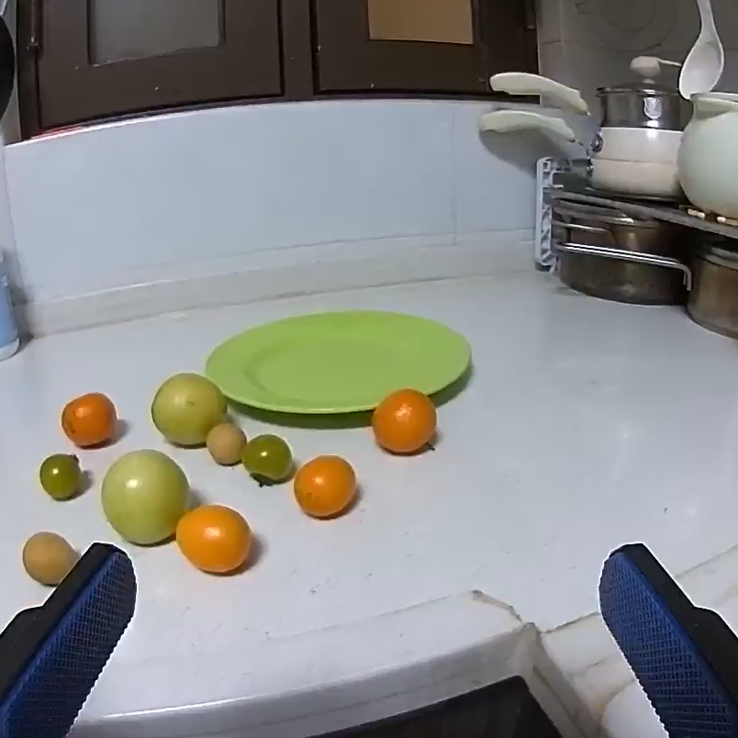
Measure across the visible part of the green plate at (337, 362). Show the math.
Physical size: about 21.6 cm
Opposite edges: (206, 369), (470, 356)
Size in pixels = sqrt((470 - 206)^2 + (369 - 356)^2) = 264 px
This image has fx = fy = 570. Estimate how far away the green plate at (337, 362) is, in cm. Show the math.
Depth = focal length * physical size / size in pixels = 570 * 21.6 / 264 = 46.6 cm
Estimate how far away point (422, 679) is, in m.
0.21
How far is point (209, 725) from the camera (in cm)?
18.9
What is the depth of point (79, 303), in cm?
63.8
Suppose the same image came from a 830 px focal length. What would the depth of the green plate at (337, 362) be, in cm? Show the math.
Depth = focal length * physical size / size in pixels = 830 * 21.6 / 264 = 67.9 cm
